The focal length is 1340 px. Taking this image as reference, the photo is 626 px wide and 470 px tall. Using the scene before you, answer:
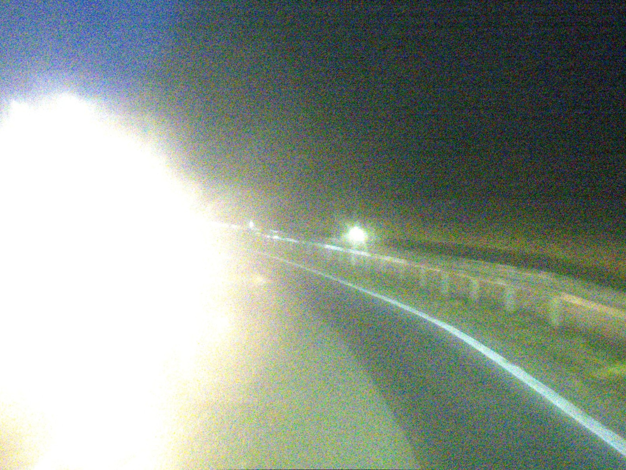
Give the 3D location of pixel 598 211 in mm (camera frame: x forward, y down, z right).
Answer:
(23586, -408, 5018)

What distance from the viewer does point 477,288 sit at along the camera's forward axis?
25.1 meters

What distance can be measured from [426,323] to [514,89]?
13.4 m

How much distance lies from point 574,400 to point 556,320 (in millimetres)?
8229

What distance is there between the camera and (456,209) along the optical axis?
33875 mm

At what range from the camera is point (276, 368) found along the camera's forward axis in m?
13.8

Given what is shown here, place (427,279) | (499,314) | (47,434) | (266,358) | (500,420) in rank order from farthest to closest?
1. (427,279)
2. (499,314)
3. (266,358)
4. (500,420)
5. (47,434)

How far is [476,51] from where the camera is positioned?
35.2 m

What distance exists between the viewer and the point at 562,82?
1131 inches

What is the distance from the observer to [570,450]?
8.93 metres

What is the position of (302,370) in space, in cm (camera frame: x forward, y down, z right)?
(1352, 136, -11)

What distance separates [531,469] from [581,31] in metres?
20.4

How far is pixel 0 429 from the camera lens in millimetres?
10010

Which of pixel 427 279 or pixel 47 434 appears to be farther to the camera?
pixel 427 279

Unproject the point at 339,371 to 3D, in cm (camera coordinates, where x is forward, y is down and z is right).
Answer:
(1312, 132, 25)

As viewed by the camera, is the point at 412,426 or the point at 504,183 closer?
the point at 412,426

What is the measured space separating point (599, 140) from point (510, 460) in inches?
738

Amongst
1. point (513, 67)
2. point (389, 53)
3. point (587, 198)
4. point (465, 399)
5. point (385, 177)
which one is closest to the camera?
point (465, 399)

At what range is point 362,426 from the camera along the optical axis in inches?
392

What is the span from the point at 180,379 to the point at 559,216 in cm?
1338

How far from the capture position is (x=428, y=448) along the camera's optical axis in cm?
879

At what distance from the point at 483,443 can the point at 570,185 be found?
60.4 feet

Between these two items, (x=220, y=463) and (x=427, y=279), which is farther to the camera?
(x=427, y=279)
